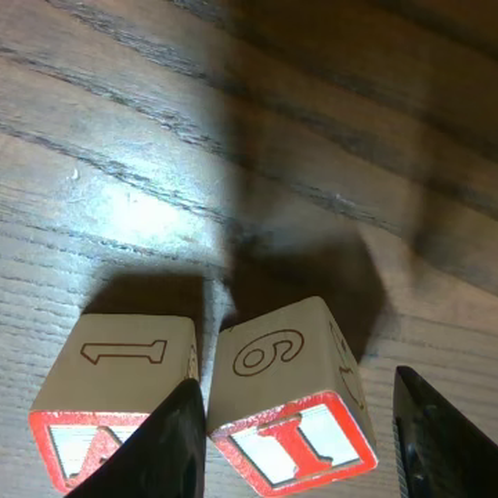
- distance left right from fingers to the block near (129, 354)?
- Left: 1.4 inches
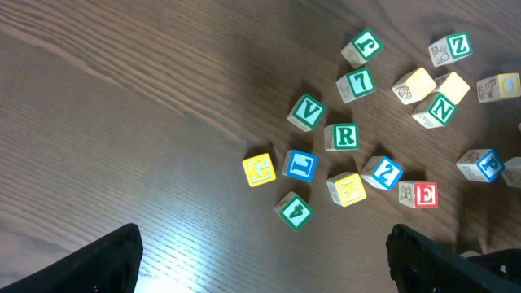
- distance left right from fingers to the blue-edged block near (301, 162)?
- Right: 1.7 inches
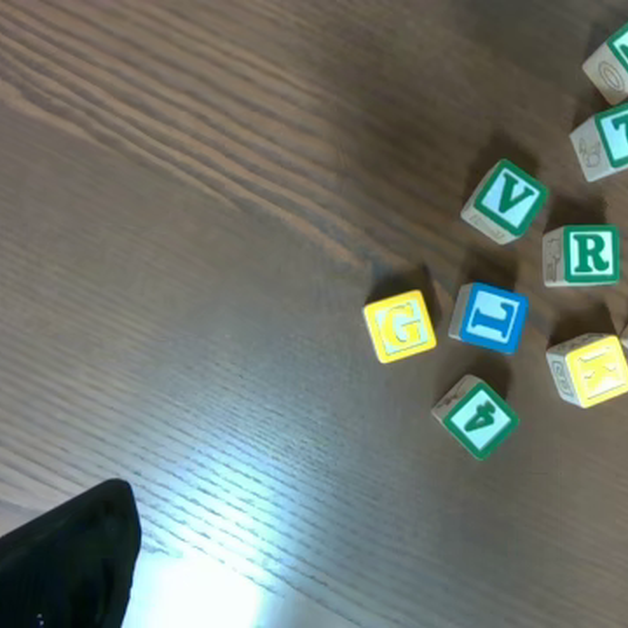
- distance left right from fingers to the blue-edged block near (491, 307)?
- Right: 1.9 inches
